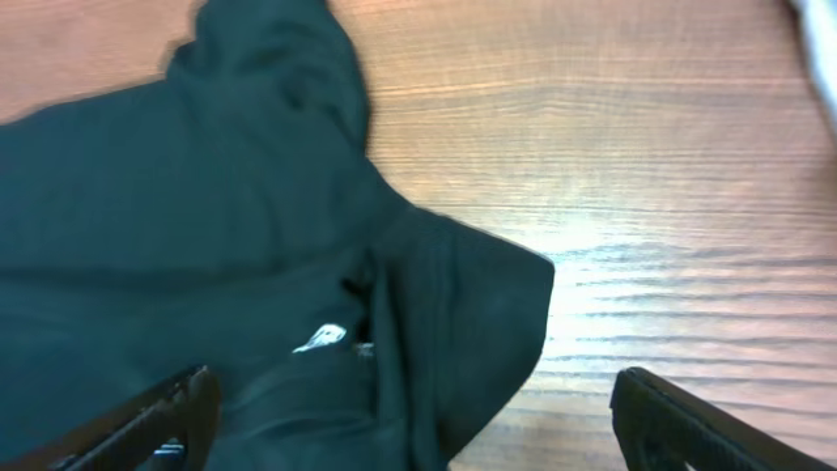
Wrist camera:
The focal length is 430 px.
I'm teleoperating. How do I nudge the gripper in its own frame to get to the grey garment at pixel <815, 30>? Answer in a sentence.
My fingers reach the grey garment at pixel <815, 30> once I move 20.7 cm right, 7.6 cm up and 17.4 cm forward.
After going 30 cm forward, am I still short of the cloth at pixel <216, 244>? (yes/no)
no
Is the cloth at pixel <216, 244> rightward of where the gripper currently is? (yes/no)
no
